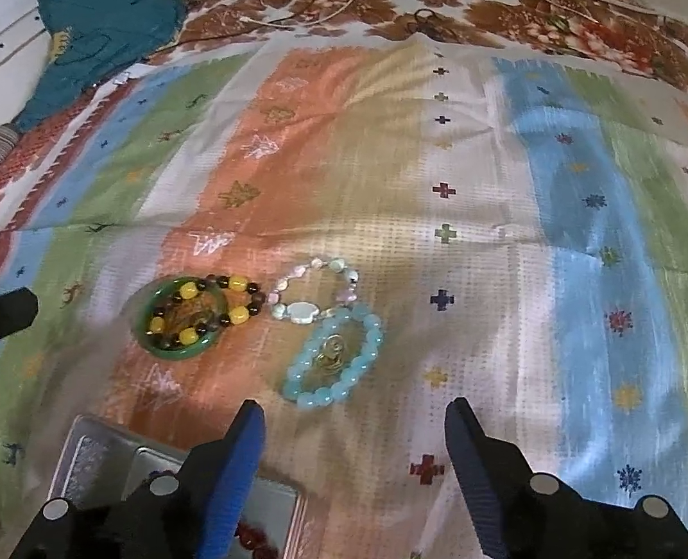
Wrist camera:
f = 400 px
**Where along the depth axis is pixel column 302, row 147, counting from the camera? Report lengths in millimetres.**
392

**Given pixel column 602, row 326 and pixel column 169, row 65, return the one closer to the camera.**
pixel column 602, row 326

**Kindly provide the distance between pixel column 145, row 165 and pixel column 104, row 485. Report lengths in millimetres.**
357

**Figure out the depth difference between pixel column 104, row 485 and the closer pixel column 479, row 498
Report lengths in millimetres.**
113

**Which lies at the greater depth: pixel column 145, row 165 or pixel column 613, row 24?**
pixel column 613, row 24

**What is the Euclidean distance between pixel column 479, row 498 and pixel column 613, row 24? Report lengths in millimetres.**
894

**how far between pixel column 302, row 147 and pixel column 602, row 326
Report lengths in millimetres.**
323

